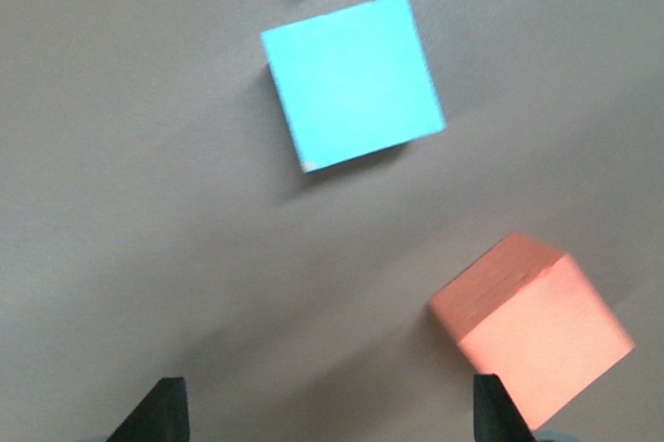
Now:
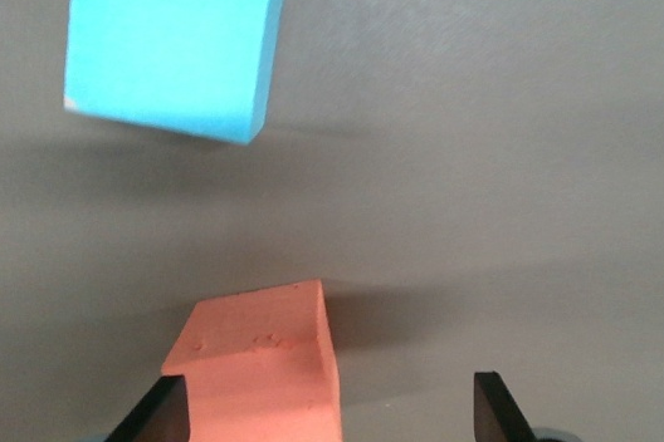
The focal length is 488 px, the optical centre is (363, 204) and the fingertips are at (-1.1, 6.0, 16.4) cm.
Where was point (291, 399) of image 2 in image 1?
[567, 318]
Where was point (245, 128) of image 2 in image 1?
[439, 121]
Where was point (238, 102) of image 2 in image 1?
[425, 104]
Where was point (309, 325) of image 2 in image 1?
[544, 255]
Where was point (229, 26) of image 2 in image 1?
[394, 52]
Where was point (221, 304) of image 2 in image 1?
[455, 287]
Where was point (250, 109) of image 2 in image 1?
[436, 105]
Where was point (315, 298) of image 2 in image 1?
[526, 241]
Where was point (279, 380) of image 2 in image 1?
[550, 305]
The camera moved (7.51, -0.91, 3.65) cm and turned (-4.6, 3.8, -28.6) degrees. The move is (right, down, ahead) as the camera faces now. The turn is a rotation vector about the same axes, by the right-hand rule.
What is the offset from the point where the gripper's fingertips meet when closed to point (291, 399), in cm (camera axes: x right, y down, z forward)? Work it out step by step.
Same point in image 1: (567, 318)
Lens distortion: small
Without the rotation = (567, 318) rotated by (4.6, -3.8, 28.6) degrees = (461, 349)
Parallax in x = 461 − 291 = 170 px
Pixels from centre = 461 − 363 = 98 px
Depth = (focal length × move right − pixels from centre × move ahead) ÷ parallax = (488 × 7.51 − 98 × 3.65) ÷ 170 = (3664.88 − 357.7) ÷ 170 = 3307.18 ÷ 170 = 19.5 cm
Right of the camera = (x − centre x) × depth ÷ focal length = (291 − 363) × 19.5 ÷ 488 = -2.9 cm
Down from the camera = (y − centre y) × depth ÷ focal length = (399 − 204) × 19.5 ÷ 488 = 7.8 cm
Offset = (right, down, depth) − fingertips = (-2.9, 7.8, 19.5) − (-1.1, 6.0, 16.4) = (-1.8, 1.8, 3.1) cm
Would closing now pinch that exact spot? no
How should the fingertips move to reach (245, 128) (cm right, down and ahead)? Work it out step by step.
Same point in image 1: (439, 121)
Lens distortion: small
Without the rotation = (439, 121) rotated by (4.6, -3.8, 28.6) degrees = (448, 122)
Parallax in x = 448 − 245 = 203 px
Pixels from centre = 448 − 363 = 85 px
Depth = (focal length × move right − pixels from centre × move ahead) ÷ parallax = (488 × 7.51 − 85 × 3.65) ÷ 203 = (3664.88 − 310.25) ÷ 203 = 3354.63 ÷ 203 = 16.5 cm
Right of the camera = (x − centre x) × depth ÷ focal length = (245 − 363) × 16.5 ÷ 488 = -4.0 cm
Down from the camera = (y − centre y) × depth ÷ focal length = (128 − 204) × 16.5 ÷ 488 = -2.6 cm
Offset = (right, down, depth) − fingertips = (-4.0, -2.6, 16.5) − (-1.1, 6.0, 16.4) = (-2.9, -8.6, 0.1) cm
Would closing now pinch that exact spot? no
